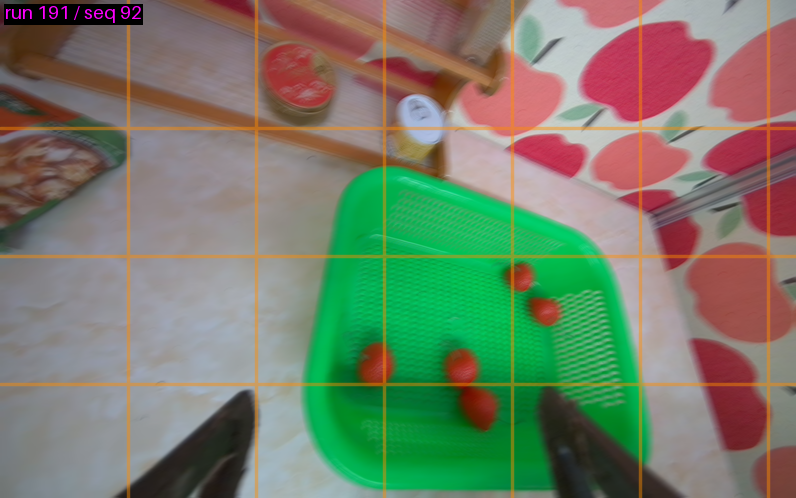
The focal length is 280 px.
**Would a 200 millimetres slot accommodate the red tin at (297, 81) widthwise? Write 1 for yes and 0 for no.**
1

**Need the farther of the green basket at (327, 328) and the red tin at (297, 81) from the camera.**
Farther: the red tin

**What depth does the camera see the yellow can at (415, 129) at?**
About 384 millimetres.

